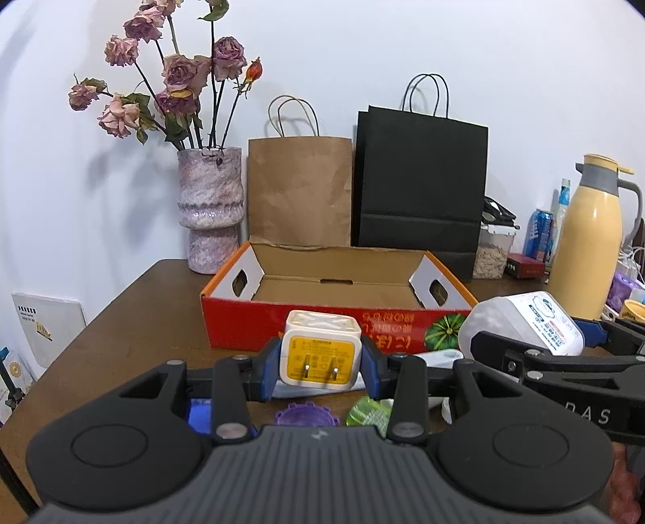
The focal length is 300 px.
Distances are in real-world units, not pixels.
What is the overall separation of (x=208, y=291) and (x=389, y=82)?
1.817 ft

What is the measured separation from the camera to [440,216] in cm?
54.2

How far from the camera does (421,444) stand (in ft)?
0.183

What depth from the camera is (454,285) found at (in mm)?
399

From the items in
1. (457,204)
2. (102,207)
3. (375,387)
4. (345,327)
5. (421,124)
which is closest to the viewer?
(375,387)

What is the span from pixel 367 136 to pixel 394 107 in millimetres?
152

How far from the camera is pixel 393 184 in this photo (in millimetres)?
522

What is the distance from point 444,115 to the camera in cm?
57.6

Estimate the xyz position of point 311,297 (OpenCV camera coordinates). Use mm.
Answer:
(-16, 48, 497)

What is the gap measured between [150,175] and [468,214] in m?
0.696

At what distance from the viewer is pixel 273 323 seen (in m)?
0.328

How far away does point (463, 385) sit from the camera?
3.09 inches

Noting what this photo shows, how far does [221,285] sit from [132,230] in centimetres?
43.8

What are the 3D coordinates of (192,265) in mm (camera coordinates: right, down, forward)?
(-256, -8, 564)

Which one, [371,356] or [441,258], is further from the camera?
[441,258]

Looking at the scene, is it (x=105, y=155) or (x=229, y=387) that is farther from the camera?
(x=105, y=155)

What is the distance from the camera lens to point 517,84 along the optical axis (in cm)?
54.0

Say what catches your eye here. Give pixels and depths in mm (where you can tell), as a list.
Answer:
- black paper bag (419, 186): 525 mm
- red cardboard box (334, 298)
- yellow flask (588, 238)
- brown paper bag (300, 193): 563 mm
- brown worktop (133, 323): 379 mm
